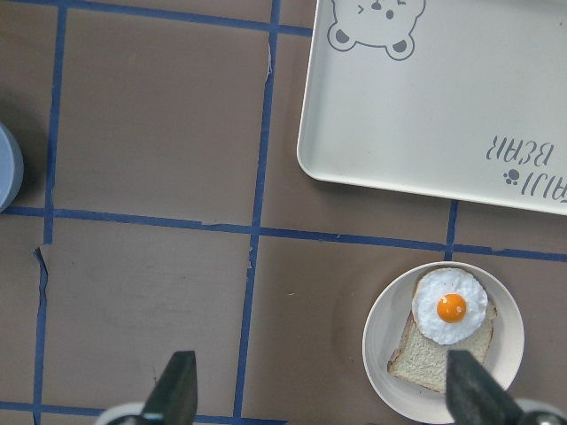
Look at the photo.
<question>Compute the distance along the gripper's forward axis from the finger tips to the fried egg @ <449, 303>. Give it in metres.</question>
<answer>It's 0.311 metres.</answer>
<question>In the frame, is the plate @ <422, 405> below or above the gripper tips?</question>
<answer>In the frame, the plate @ <422, 405> is below the gripper tips.</answer>
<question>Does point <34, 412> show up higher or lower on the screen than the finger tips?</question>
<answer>In the 2D image, point <34, 412> appears lower than the finger tips.</answer>
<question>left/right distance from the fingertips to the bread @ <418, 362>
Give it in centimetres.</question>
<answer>Roughly 14.6 centimetres right for the bread @ <418, 362>.</answer>
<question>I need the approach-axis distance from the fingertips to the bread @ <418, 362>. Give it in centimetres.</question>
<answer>Roughly 32.2 centimetres.</answer>
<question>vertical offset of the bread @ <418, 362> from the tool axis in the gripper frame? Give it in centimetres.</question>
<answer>Move the gripper 15.9 centimetres down.</answer>
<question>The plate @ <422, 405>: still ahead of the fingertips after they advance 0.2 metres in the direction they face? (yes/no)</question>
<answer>yes</answer>
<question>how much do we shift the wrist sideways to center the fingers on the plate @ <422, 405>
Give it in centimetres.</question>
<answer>Roughly 15.4 centimetres right.</answer>
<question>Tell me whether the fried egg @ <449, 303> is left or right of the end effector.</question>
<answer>I'm going with right.</answer>
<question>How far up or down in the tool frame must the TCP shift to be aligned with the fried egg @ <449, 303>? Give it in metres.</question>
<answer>You'd move 0.082 metres down.</answer>
